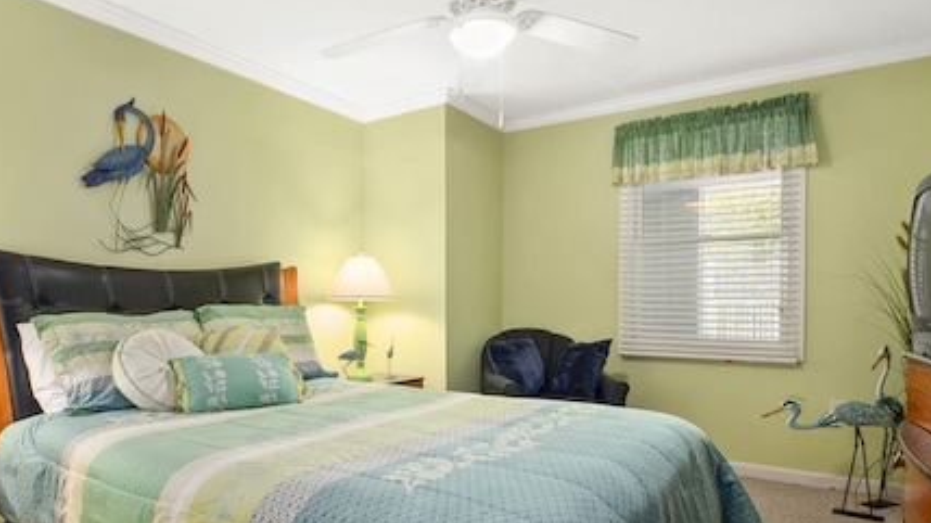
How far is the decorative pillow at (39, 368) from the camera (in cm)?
247.7
